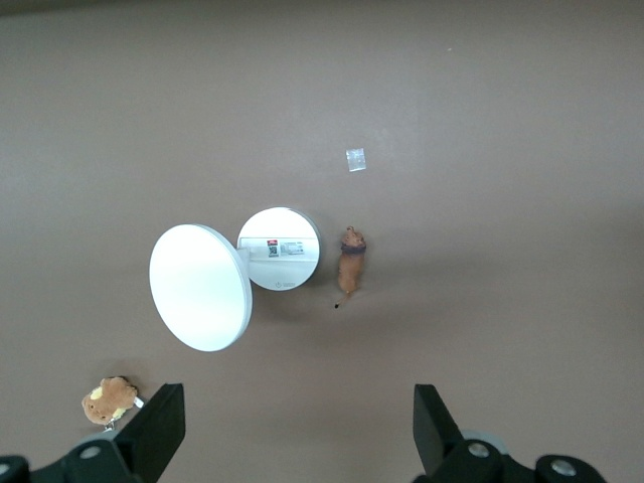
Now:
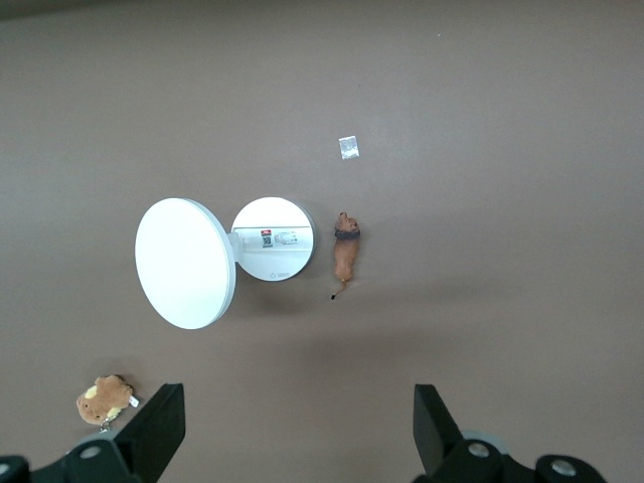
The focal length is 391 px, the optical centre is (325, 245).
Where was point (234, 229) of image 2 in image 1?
[241, 239]
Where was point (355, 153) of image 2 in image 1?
[362, 165]
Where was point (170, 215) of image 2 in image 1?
[186, 241]
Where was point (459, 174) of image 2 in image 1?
[464, 189]
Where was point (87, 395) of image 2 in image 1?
[92, 397]
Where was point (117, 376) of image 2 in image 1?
[121, 378]
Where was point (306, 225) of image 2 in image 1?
[312, 237]
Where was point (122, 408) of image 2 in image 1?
[127, 408]
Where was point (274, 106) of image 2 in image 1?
[282, 115]
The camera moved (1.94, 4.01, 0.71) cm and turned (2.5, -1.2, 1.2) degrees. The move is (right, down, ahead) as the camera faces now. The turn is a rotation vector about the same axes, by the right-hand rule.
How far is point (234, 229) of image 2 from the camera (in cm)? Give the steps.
Same point in image 1: (241, 239)
Lens distortion: small
Without the rotation = (241, 239) rotated by (-2.5, 1.2, -1.2) degrees = (250, 258)
Shift in y = 258 − 229 = 29 px
Pixels from centre = 258 − 245 = 13 px
Depth = (focal length × move down − pixels from centre × move ahead) ÷ shift = (391 × 4.01 − 13 × 0.71) ÷ 29 = (1567.91 − 9.23) ÷ 29 = 1558.68 ÷ 29 = 53.7 cm
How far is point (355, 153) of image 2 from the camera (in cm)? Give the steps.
Same point in image 1: (362, 165)
Lens distortion: small
Without the rotation = (362, 165) rotated by (-2.5, 1.2, -1.2) degrees = (368, 182)
Shift in y = 182 − 153 = 29 px
Pixels from centre = 182 − 245 = -63 px
Depth = (focal length × move down − pixels from centre × move ahead) ÷ shift = (391 × 4.01 − (-63) × 0.71) ÷ 29 = (1567.91 − (-44.73)) ÷ 29 = 1612.64 ÷ 29 = 55.6 cm
